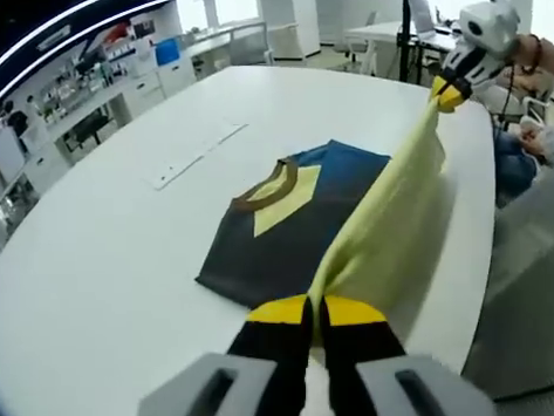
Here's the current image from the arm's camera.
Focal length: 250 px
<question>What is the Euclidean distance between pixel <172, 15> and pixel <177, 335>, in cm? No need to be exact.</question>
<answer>roughly 740 centimeters</answer>
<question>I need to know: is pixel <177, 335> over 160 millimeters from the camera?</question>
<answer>Yes.</answer>
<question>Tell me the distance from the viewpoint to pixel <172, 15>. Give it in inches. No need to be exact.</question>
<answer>Maybe 185 inches.</answer>
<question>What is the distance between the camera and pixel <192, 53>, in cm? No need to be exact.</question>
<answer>230 centimeters from the camera.</answer>
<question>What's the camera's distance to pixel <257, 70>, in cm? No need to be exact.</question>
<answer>Maybe 99 centimeters.</answer>
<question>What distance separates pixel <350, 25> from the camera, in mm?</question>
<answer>That's 3666 millimeters.</answer>
